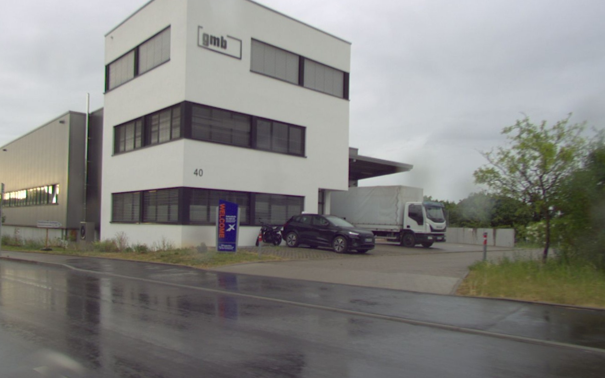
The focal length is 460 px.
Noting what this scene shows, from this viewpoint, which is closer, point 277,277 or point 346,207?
point 277,277

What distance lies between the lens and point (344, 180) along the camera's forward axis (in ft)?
90.2

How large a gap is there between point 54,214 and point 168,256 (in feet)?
57.2

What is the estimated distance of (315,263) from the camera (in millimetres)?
15652

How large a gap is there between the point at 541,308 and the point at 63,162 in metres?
28.7

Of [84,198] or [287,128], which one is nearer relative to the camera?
[287,128]

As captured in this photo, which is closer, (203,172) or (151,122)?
(203,172)

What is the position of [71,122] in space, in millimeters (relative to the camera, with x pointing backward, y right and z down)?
(-28425, -14974, -4241)

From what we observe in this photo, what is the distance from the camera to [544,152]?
1219cm

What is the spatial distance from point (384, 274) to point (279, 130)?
55.9 ft

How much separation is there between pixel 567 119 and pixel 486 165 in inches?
77.9

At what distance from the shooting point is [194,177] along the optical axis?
1994 cm

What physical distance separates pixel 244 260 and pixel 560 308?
9548mm

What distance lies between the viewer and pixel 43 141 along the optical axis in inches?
1256

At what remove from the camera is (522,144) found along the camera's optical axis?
12.2m

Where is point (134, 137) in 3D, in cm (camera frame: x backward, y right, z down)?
(-2335, -883, -264)

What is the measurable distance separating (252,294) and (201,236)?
406 cm

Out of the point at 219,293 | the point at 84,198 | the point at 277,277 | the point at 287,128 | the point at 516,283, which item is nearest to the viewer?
the point at 516,283

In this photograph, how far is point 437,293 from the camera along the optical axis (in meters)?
9.48

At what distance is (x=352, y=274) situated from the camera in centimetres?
1227

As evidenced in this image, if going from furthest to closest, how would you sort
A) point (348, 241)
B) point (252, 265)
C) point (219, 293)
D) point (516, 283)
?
point (348, 241)
point (219, 293)
point (252, 265)
point (516, 283)

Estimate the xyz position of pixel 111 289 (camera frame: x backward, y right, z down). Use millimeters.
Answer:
(-24441, -10734, 5500)

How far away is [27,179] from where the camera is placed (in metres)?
34.6
